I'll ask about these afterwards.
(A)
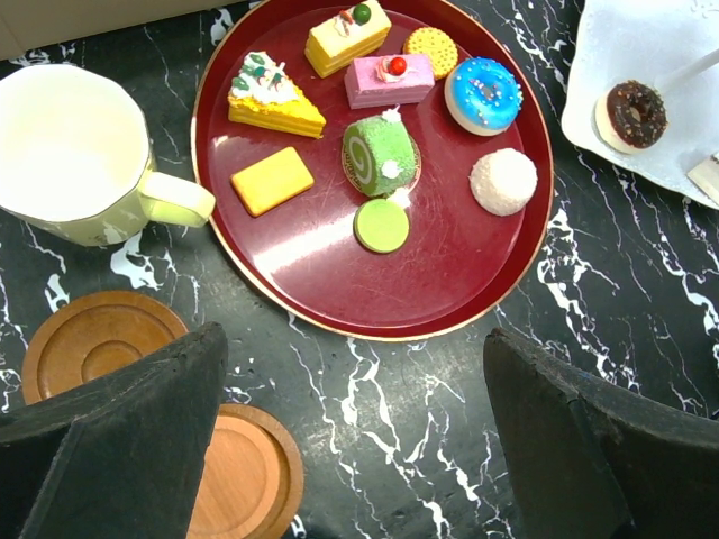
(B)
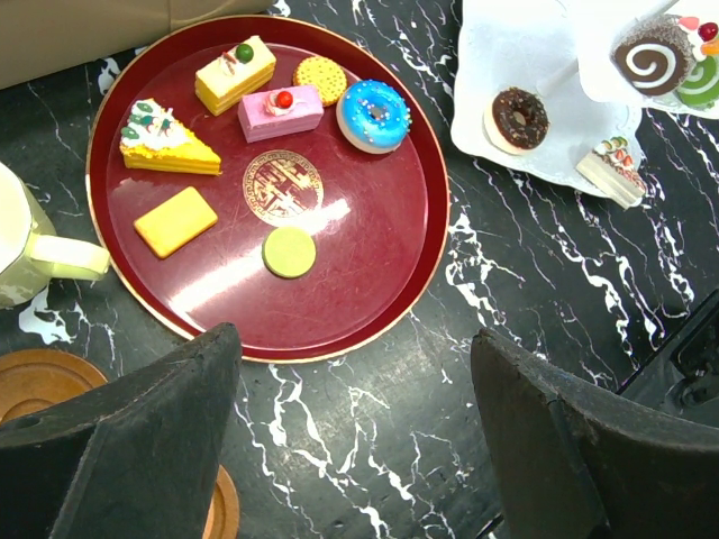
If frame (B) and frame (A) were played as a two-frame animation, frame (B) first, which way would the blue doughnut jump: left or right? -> right
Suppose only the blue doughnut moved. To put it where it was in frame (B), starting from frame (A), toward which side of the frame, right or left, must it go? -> left
